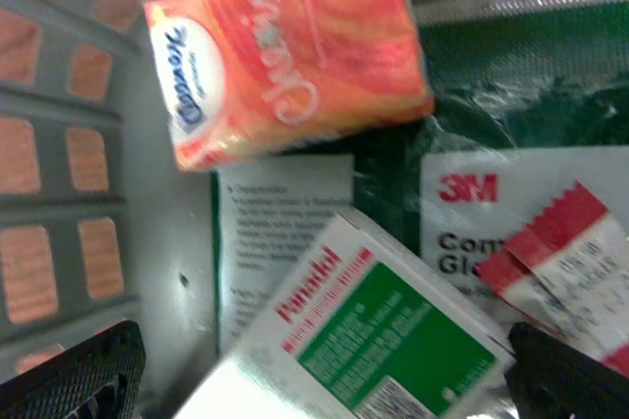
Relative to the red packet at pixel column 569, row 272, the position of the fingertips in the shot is lower.
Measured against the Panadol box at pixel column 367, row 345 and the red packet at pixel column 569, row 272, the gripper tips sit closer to the Panadol box.
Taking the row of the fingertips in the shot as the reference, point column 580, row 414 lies below it.
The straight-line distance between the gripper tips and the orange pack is 3 inches.
